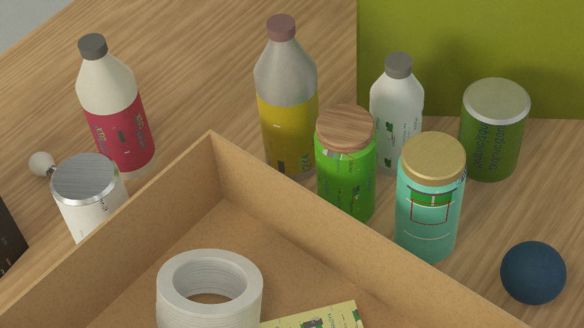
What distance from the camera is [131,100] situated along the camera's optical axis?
0.911m

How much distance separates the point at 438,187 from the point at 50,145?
524 mm

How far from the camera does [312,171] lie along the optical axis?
0.974 m

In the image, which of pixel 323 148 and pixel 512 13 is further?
pixel 512 13

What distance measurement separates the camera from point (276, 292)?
0.876 metres

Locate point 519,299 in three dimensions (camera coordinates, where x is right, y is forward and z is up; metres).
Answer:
(0.234, 0.825, -0.139)

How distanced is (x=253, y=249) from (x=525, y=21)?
39.9 cm

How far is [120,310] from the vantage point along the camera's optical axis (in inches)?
34.41

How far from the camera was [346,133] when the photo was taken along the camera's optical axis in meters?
0.824

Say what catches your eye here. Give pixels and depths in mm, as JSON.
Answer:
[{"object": "can", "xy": [493, 127], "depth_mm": 879}, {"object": "bottle", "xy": [287, 101], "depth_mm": 868}]

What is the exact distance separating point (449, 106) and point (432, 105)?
0.021 meters

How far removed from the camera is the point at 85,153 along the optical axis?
0.880m

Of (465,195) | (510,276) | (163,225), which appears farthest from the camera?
(465,195)

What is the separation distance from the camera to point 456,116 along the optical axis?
1.027 meters

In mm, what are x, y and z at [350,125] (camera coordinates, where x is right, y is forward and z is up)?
(61, 831, 40)

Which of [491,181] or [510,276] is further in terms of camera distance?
[491,181]

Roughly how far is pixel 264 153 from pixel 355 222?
25.3cm

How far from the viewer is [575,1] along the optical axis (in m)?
0.873
